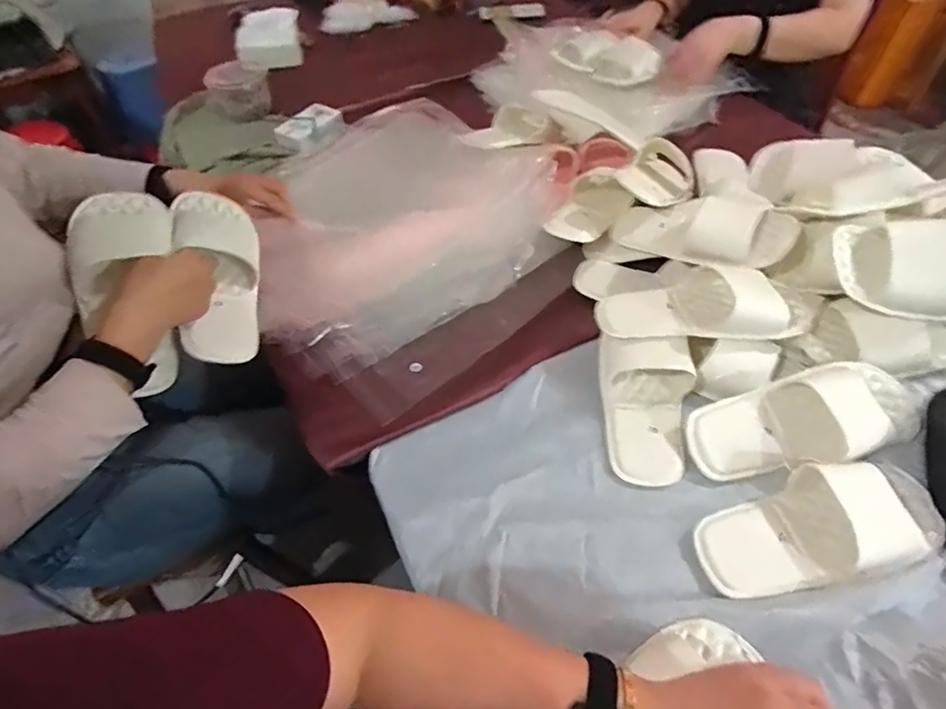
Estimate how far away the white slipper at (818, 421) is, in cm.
57.3
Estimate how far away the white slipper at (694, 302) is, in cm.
62.6
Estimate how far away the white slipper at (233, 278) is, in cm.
66.1
